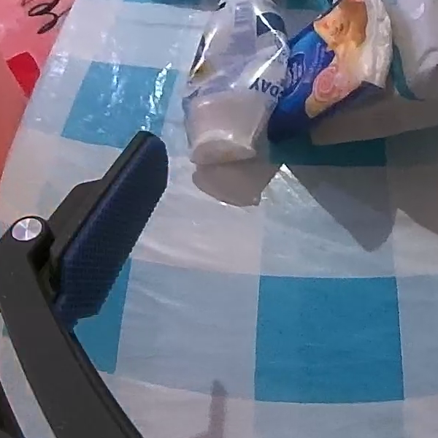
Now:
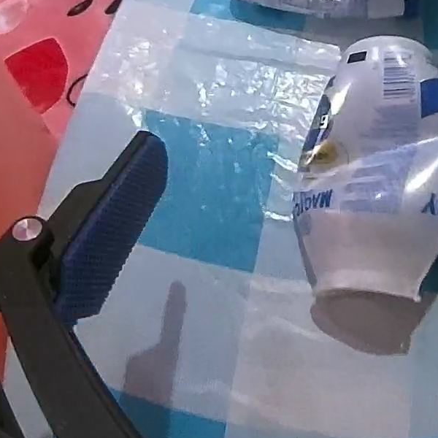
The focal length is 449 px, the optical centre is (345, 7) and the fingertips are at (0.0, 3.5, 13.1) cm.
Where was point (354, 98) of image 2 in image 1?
[218, 32]
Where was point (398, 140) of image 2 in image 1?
[245, 54]
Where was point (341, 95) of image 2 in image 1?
[212, 33]
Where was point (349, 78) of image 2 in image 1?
[216, 21]
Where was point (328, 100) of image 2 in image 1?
[204, 38]
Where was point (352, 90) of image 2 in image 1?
[218, 28]
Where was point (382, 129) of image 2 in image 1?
[234, 48]
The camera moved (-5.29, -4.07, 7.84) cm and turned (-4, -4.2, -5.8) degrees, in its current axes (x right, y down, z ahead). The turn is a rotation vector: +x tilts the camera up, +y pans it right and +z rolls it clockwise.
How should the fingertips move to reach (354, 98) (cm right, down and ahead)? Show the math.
Same point in image 1: (218, 32)
Lens distortion: small
With the camera's turn undone = (218, 32) rotated by (4, 4.2, 5.8) degrees = (253, -11)
Disparity in y = -11 - 98 = -109 px
Pixels from centre = -11 - 7 = -18 px
Depth = (focal length · move down - pixels from centre · move ahead) / disparity = (449 · (-4.07) - (-18) · 7.84) / (-109) = (-1827.43 - (-141.12)) / (-109) = -1686.31 / (-109) = 15.5 cm
Right of the camera = (x - centre x) · depth / focal length = (354 - 345) · 15.5 / 449 = 0.3 cm
Down from the camera = (y - centre y) · depth / focal length = (98 - 7) · 15.5 / 449 = 3.1 cm
Offset = (right, down, depth) - fingertips = (0.3, 3.1, 15.5) - (0.0, 3.5, 13.1) = (0.3, -0.4, 2.4) cm
Between the fingers? no
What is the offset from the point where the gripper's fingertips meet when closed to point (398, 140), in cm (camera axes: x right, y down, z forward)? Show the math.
Same point in image 1: (245, 54)
Lens distortion: small
With the camera's turn undone = (245, 54) rotated by (4, 4.2, 5.8) degrees = (277, 14)
Disparity in y = 14 - 140 = -126 px
Pixels from centre = 14 - 7 = 7 px
Depth = (focal length · move down - pixels from centre · move ahead) / disparity = (449 · (-4.07) - 7 · 7.84) / (-126) = (-1827.43 - 54.88) / (-126) = -1882.31 / (-126) = 14.9 cm
Right of the camera ≈ 1.8 cm
Down from the camera ≈ 4.6 cm
Offset = (right, down, depth) - fingertips = (1.8, 4.6, 14.9) - (0.0, 3.5, 13.1) = (1.8, 1.1, 1.8) cm
Between the fingers? maybe
